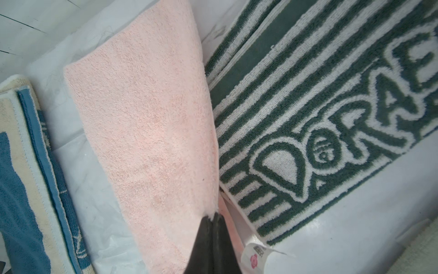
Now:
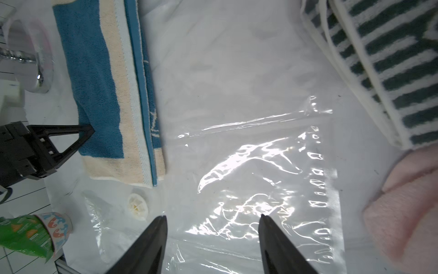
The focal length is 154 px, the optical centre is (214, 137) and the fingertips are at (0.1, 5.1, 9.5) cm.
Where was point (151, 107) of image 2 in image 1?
[74, 232]
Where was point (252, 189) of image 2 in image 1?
out of view
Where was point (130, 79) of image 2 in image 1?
[49, 212]
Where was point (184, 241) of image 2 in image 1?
out of view
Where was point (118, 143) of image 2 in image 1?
[46, 268]
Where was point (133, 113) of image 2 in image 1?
[56, 242]
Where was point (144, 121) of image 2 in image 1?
[68, 247]
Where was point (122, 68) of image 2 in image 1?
[39, 202]
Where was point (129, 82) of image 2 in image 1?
[48, 214]
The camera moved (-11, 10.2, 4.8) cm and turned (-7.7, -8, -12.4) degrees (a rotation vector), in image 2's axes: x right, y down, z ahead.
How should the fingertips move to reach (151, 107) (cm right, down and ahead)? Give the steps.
Same point in image 1: (74, 232)
Lens distortion: small, but non-square pixels can throw off triangulation
Estimated depth ≈ 24.4 cm
Right of the camera ≈ -10.1 cm
Down from the camera ≈ -4.4 cm
From the fingertips = (right, down, depth) - fingertips = (-10.1, -4.4, 24.4) - (0.1, 5.1, 9.5) = (-10.2, -9.5, 14.9) cm
Would closing now pinch that exact spot? no
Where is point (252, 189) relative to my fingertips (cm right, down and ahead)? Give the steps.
Same point in image 1: out of view, so can't triangulate
Estimated depth ≈ 20.9 cm
Right of the camera ≈ 5.1 cm
Down from the camera ≈ 6.7 cm
From the fingertips = (right, down, depth) - fingertips = (5.1, 6.7, 20.9) - (0.1, 5.1, 9.5) = (5.0, 1.6, 11.4) cm
Would closing now pinch that exact spot? no
